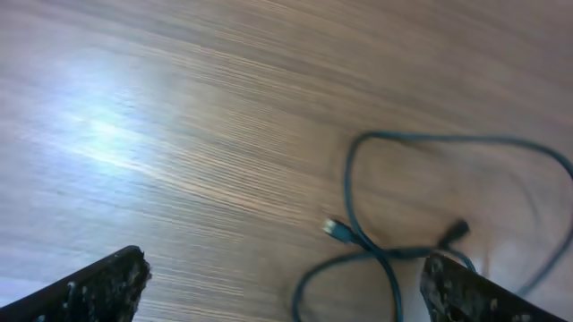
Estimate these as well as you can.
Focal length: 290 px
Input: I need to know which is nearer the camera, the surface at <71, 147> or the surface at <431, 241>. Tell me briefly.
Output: The surface at <71, 147> is closest.
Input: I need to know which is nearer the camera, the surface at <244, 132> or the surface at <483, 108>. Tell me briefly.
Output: The surface at <244, 132> is closest.
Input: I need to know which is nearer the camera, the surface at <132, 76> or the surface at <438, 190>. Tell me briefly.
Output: The surface at <132, 76> is closest.
